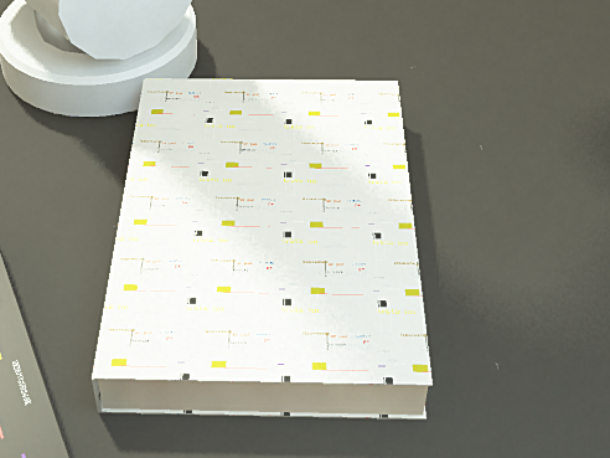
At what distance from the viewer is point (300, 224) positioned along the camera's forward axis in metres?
0.60

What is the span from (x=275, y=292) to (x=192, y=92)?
184 millimetres

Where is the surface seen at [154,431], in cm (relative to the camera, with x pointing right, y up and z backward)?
(-7.8, -10.4, -53.6)

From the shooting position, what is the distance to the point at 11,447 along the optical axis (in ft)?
1.57

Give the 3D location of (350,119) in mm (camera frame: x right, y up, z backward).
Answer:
(29, 70, -672)

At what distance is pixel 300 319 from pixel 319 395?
0.138 ft

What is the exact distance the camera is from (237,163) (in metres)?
0.64

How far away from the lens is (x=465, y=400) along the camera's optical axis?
556 mm

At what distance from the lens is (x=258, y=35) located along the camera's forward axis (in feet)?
2.59

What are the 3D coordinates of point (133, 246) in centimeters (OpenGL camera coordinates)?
(-9.7, -1.0, -58.7)

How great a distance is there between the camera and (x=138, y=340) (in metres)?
0.54

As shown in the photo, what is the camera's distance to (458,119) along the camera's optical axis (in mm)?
722

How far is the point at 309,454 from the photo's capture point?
0.53m

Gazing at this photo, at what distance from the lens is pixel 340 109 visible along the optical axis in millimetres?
679
